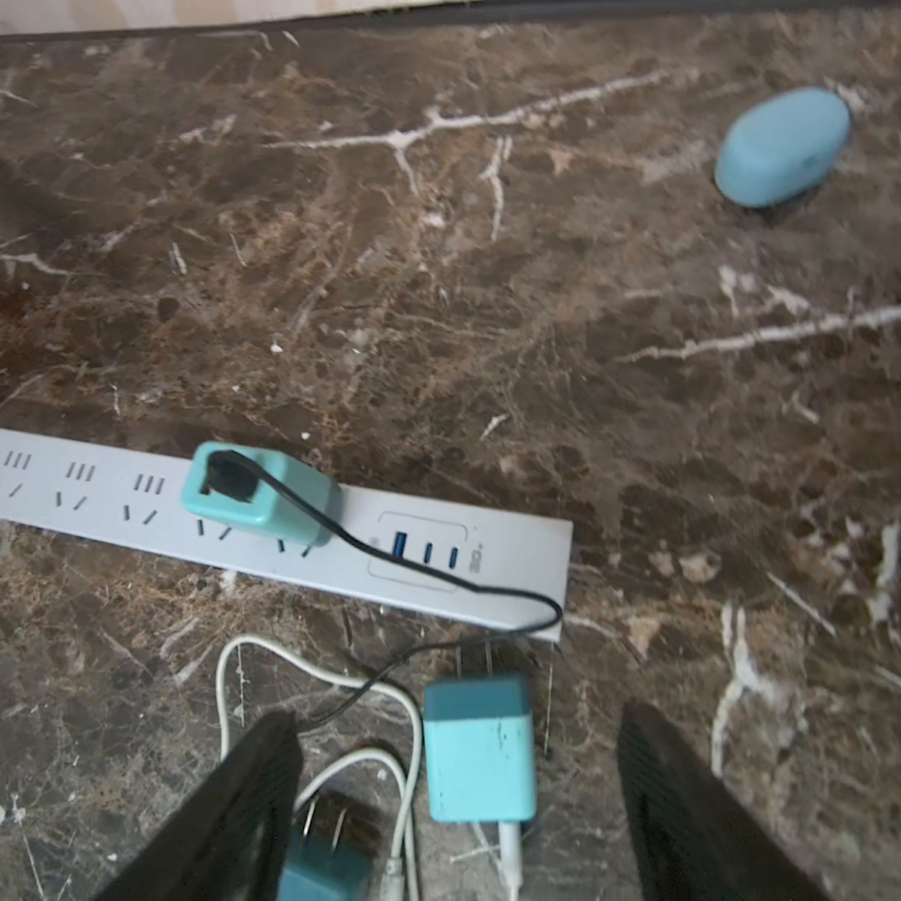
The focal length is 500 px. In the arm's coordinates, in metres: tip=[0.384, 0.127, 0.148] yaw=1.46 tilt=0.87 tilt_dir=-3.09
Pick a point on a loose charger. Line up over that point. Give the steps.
Loose charger: pixel (482, 750)
Where the gripper would land: (512, 702)
Gap right in the image ≈ -0.012 m
Gap up in the image ≈ -0.015 m
Image right, in the arm's axes = (cos(yaw), sin(yaw)) = (cos(1.46), sin(1.46)) = (0.111, 0.994)
Image up, in the arm's axes = (-sin(yaw), cos(yaw)) = (-0.994, 0.111)
Move = gap right × image right + gap up × image up = -0.012 × (0.111, 0.994) + (-0.015) × (-0.994, 0.111) = (0.014, -0.014) m
Target = tip + move = (0.384, 0.127) + (0.014, -0.014) = (0.398, 0.113) m
Distance to move = √(0.014² + (-0.014)²) = 0.01980 m
Lined up before the move (within 0.02 m)? 0.01980 < 0.02, so yes
